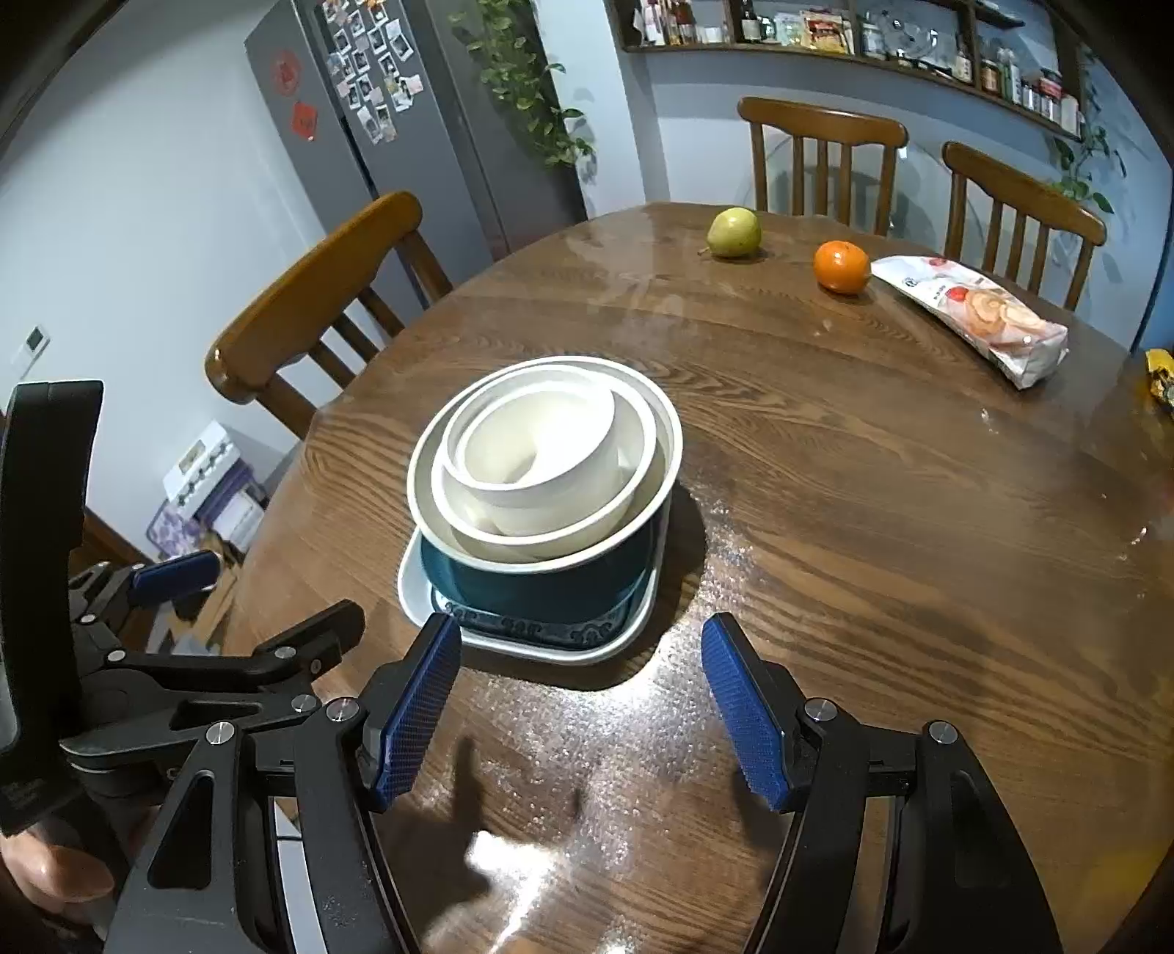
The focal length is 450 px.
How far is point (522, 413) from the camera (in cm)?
23.3
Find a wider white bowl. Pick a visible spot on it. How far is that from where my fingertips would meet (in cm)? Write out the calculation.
Where the fingertips would meet: at (586, 627), depth ≈ 12.9 cm
Wider white bowl: at (654, 488), depth ≈ 19.5 cm
Ahead = object depth − fingertip depth = 19.5 − 12.9 = 6.6 cm
Right of the fingertips ≈ 3.0 cm
Down from the fingertips ≈ -4.3 cm
Distance = √(ahead² + right² + down²) = √(6.6² + 3.0² + (-4.3)²) = 8.4 cm
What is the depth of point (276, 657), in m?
0.103
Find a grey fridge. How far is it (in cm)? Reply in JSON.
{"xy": [430, 130], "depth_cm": 80.1}
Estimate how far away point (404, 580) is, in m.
0.239
